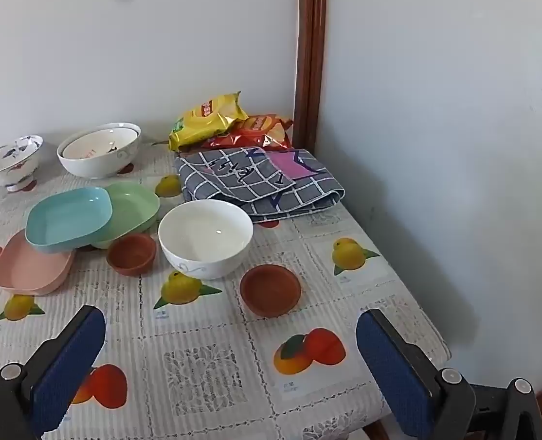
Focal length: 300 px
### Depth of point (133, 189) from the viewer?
About 49.1 centimetres

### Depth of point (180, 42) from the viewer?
About 60.1 centimetres

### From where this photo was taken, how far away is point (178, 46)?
About 60.5 centimetres

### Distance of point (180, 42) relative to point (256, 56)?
About 19.7 centimetres

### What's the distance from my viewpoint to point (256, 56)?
About 69.0 centimetres

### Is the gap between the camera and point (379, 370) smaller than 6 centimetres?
Nope

